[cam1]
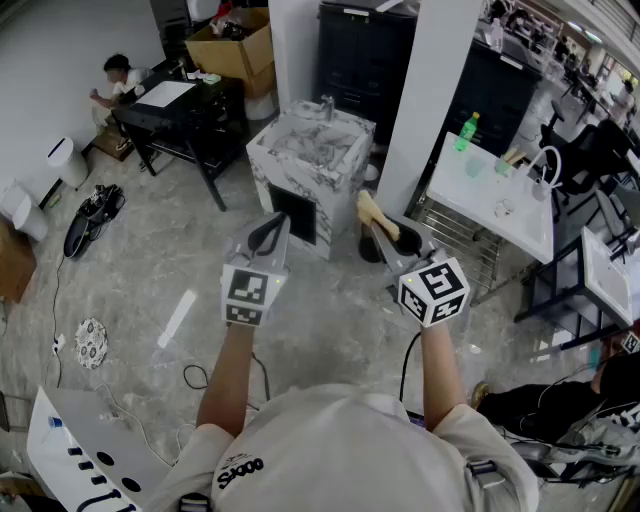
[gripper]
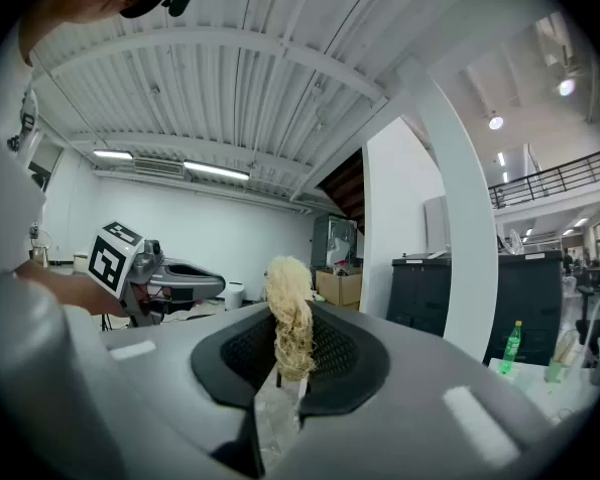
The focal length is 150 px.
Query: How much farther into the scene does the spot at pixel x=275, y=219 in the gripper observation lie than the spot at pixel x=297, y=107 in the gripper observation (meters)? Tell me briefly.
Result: The spot at pixel x=275, y=219 in the gripper observation is farther by 2.59 m.
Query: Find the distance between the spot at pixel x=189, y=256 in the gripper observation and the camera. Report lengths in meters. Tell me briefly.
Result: It's roughly 3.17 m from the lens.
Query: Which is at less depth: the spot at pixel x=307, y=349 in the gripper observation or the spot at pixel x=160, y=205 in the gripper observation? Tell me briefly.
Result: It's the spot at pixel x=307, y=349 in the gripper observation.
